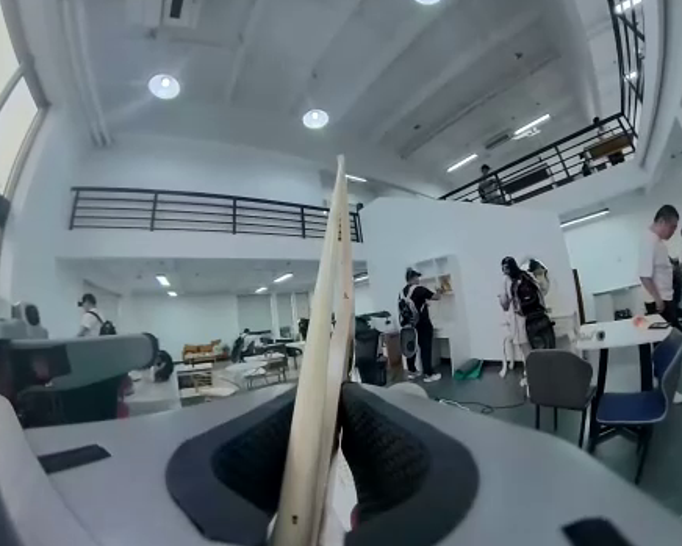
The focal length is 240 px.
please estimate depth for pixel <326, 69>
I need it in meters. I'd say 3.81 m.
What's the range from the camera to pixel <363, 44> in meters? Roughly 3.36 m.
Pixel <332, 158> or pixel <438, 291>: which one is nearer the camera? Should be pixel <438, 291>.
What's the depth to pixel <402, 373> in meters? It's about 3.68 m away.
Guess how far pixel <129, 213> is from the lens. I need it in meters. I'd estimate 3.03 m.
